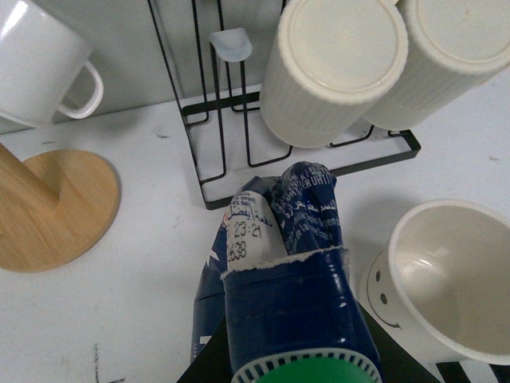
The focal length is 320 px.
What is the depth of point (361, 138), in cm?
32.9
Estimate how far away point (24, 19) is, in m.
0.178
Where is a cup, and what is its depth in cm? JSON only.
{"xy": [43, 55], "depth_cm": 19.0}
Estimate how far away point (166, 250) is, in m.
0.277
